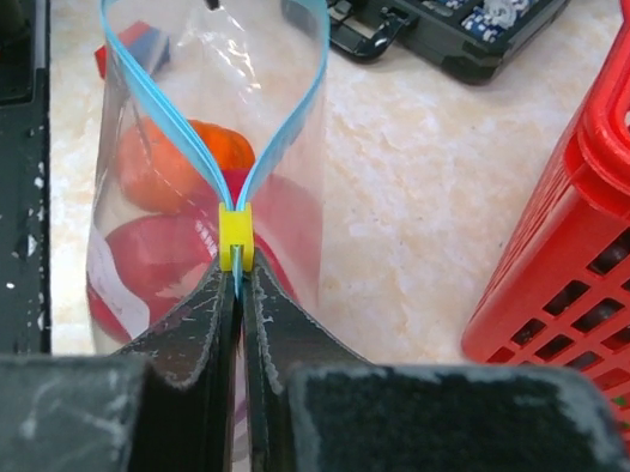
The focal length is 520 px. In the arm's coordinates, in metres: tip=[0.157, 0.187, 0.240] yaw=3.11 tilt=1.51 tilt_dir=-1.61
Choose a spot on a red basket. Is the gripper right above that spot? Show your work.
Red basket: pixel (574, 309)
Going straight down, the gripper lands at: (224, 433)
Error right in the image ≈ 0.163 m
Error up in the image ≈ 0.027 m
Image right, in the arm's axes = (cos(yaw), sin(yaw)) = (cos(3.11), sin(3.11)) = (-1.000, 0.032)
Image up, in the arm's axes = (-sin(yaw), cos(yaw)) = (-0.032, -1.000)
Move = error right · image right + error up · image up = 0.163 · (-1.000, 0.032) + 0.027 · (-0.032, -1.000) = (-0.164, -0.022) m
Goal = tip + move = (0.157, 0.187) + (-0.164, -0.022) = (-0.007, 0.165) m
Length of the move = √((-0.164)² + (-0.022)²) = 0.165 m
Lined up (within 0.02 m)? 0.165 ≥ 0.02, so no
